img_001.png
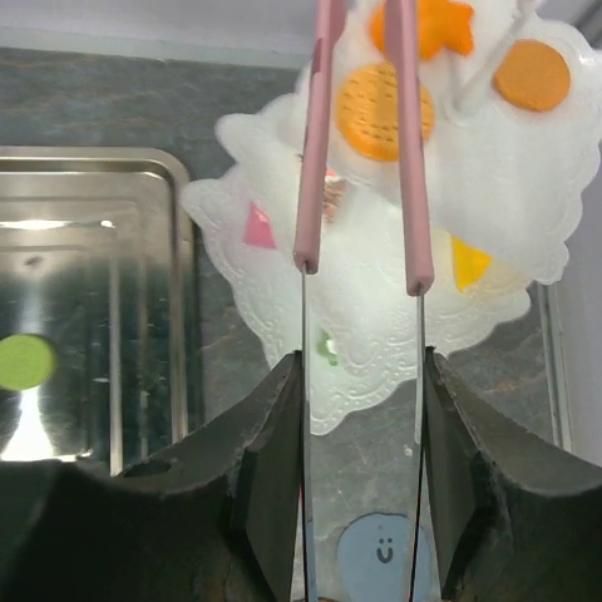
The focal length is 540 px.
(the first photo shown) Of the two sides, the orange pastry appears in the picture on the right.
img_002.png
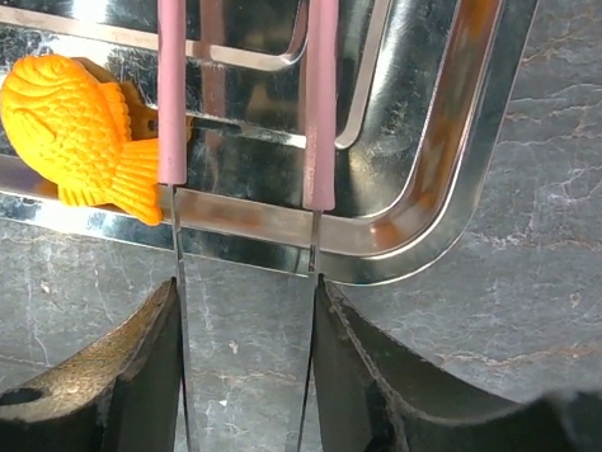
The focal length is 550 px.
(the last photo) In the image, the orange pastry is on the left.
